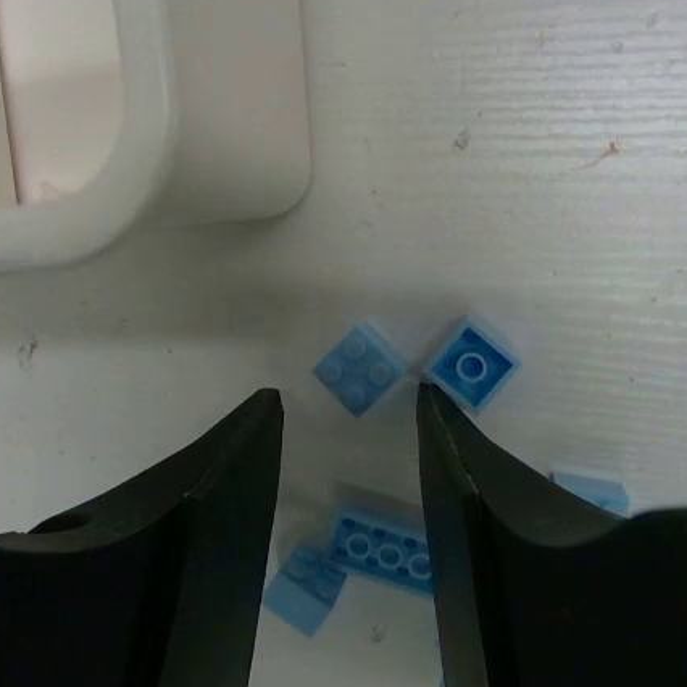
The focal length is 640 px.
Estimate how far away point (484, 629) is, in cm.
6.1
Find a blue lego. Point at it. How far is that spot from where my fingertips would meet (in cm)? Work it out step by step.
Where the fingertips would meet: at (348, 401), depth ≈ 14.9 cm
Blue lego: at (362, 366), depth ≈ 15.4 cm
Forward = object depth - fingertip depth = 15.4 - 14.9 = 0.5 cm
Right of the fingertips ≈ 0.3 cm
Down from the fingertips ≈ -0.8 cm
Total distance = √(forward² + right² + down²) = √(0.5² + 0.3² + (-0.8)²) = 1.0 cm
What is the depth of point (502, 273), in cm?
14.6
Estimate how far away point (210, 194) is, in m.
0.09
